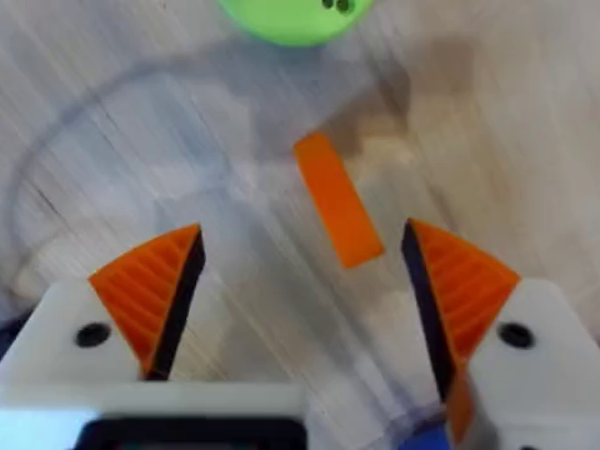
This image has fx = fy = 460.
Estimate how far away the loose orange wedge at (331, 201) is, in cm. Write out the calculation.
Physical span ≈ 1.9 cm
Edges: (317, 208), (355, 190)
Apparent span = √((355 − 317)² + (208 − 190)²) = 42 px
Distance from the camera = focal length × physical span ÷ apparent span = 460 × 1.9 ÷ 42 = 20.8 cm
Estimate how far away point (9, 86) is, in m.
0.24
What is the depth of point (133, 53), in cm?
24.2
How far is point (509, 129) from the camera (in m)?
0.27
